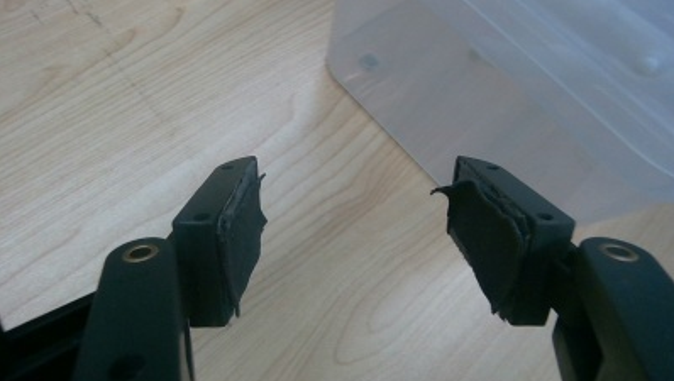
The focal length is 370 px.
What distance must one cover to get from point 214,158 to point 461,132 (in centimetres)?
13.1

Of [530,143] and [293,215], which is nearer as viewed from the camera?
[530,143]

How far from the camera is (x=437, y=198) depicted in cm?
21.4

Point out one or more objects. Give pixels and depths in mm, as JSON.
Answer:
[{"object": "box", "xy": [513, 80], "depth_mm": 130}]

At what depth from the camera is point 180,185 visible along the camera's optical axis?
0.634 ft

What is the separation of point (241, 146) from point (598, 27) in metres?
0.291

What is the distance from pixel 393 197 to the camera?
8.27 inches

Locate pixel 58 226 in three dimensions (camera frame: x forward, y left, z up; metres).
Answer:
(0.176, 0.136, -0.017)

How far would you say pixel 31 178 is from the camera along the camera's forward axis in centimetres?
18.2

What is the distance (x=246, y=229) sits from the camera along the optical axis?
8.9cm

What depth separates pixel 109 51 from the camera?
8.52 inches

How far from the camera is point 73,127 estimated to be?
0.196 meters

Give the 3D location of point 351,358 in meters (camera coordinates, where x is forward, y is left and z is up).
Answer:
(0.175, -0.007, -0.080)

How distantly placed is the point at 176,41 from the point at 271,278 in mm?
158

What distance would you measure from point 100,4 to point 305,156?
6.50 inches

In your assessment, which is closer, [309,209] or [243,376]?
[243,376]

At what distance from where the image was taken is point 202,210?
78 mm

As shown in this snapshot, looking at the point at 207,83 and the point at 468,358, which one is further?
the point at 207,83
